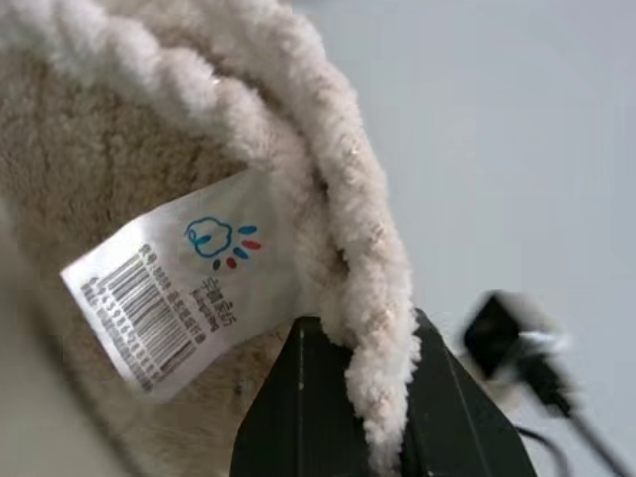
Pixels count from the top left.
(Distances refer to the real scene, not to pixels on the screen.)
The estimated distance from point <456, 373> to point <132, 377> is 6.4 centimeters.
The distance from the camera to point <456, 373> is 7.0 centimeters.
Point <36, 72> lies at roughly 8.9 centimeters from the camera.
